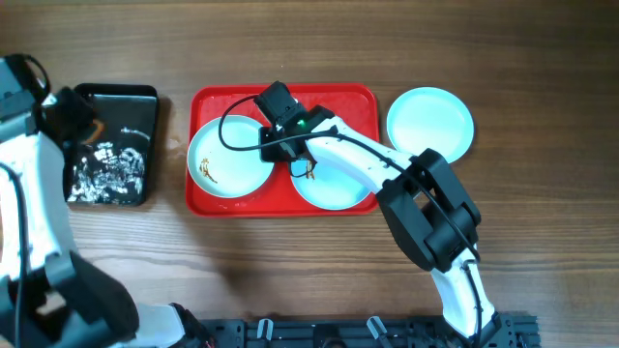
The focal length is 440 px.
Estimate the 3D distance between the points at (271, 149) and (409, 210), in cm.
37.9
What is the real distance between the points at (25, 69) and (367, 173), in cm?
47.9
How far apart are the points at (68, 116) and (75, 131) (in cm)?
4.3
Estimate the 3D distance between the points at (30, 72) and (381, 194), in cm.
50.0
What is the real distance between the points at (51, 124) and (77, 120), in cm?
16.1
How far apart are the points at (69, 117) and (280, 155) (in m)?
0.344
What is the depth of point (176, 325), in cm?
66.2
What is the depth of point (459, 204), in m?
0.525
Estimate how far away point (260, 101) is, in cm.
72.6
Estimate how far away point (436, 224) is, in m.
0.525
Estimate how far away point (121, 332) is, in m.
0.466
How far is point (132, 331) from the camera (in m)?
0.487
